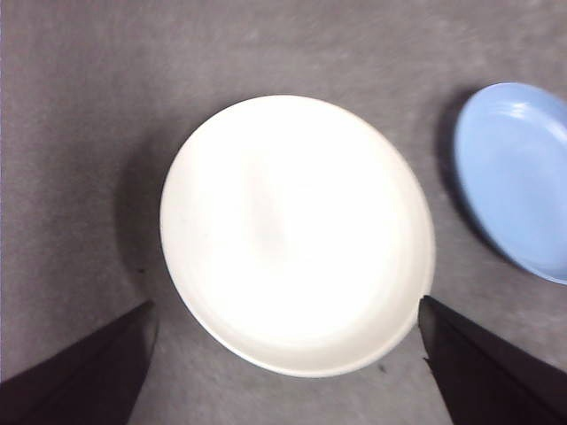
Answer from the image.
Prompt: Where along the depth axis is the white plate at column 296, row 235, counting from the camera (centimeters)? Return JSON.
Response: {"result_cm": 30.7}

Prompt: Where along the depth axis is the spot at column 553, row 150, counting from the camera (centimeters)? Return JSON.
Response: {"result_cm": 42.3}

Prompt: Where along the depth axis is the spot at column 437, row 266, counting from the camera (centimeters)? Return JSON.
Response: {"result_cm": 34.0}

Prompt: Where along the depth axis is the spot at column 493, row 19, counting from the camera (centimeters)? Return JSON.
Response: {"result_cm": 46.9}

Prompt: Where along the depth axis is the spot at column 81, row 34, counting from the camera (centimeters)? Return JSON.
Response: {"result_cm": 30.3}

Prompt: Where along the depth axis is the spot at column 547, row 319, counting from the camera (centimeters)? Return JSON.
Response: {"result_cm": 35.9}

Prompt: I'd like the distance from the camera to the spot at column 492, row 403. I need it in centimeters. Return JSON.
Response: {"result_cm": 8.5}

